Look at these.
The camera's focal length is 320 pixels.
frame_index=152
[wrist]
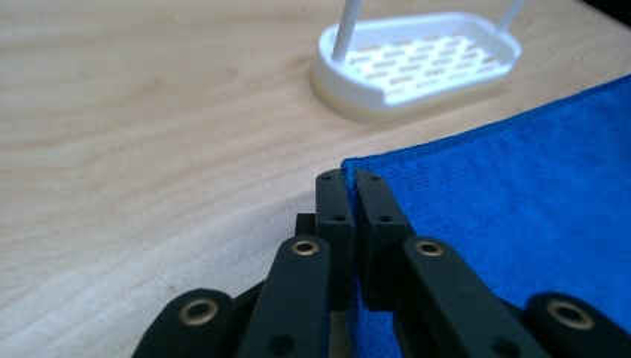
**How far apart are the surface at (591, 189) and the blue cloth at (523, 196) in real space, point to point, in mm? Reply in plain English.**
I'd say 53 mm.

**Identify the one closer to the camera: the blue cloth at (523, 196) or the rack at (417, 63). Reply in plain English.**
That's the blue cloth.

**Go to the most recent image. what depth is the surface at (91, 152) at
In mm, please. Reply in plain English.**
Looks like 141 mm.

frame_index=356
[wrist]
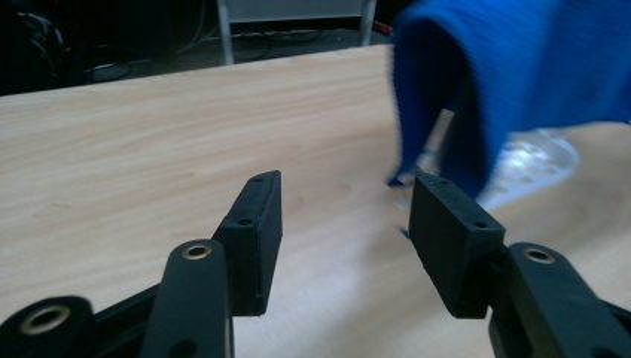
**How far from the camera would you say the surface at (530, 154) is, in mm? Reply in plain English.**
I'd say 299 mm.

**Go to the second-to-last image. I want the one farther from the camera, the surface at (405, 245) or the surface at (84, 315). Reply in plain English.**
It's the surface at (84, 315).

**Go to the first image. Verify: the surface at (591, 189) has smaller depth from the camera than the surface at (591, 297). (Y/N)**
N

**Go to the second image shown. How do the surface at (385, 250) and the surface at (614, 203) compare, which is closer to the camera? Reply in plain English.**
The nearer one is the surface at (385, 250).

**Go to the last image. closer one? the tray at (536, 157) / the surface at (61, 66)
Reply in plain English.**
The tray at (536, 157), it seems.

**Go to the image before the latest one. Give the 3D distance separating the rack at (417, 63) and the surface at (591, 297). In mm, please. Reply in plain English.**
About 160 mm.

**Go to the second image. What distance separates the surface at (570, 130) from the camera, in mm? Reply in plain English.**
355 mm or so.

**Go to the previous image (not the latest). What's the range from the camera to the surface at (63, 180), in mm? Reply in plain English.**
131 mm, roughly.

